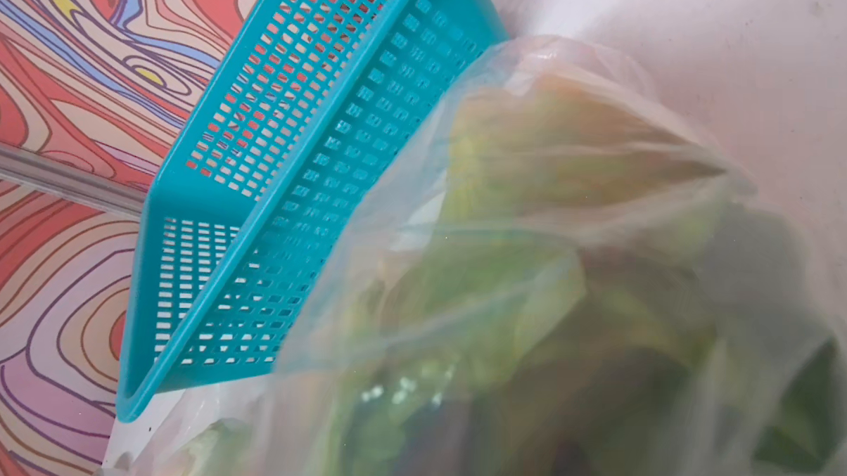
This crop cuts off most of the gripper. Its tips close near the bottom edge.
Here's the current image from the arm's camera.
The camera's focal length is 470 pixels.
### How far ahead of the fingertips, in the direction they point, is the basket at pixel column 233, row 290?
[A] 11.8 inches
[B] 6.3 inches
B

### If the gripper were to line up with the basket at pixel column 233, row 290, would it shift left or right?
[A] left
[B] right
A

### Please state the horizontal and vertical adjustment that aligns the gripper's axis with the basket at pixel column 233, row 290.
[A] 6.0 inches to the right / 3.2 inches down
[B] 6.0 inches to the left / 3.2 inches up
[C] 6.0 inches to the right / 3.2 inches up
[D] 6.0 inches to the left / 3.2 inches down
D

